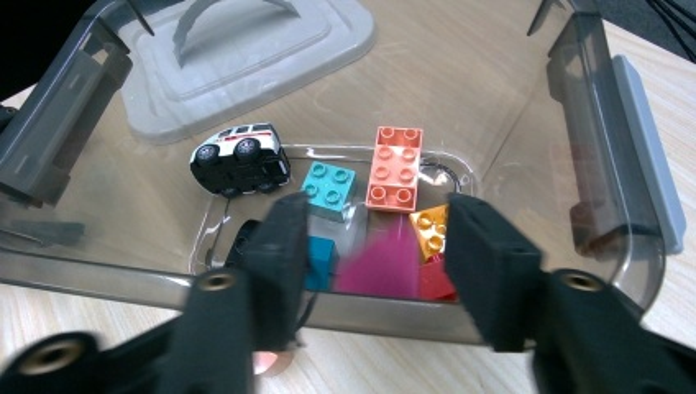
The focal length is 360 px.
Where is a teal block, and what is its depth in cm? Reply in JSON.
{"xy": [329, 179], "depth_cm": 24.2}
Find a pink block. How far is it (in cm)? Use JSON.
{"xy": [380, 283], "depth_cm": 20.0}
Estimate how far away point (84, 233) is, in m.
0.272
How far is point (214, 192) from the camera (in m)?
0.262
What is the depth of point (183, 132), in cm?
29.9
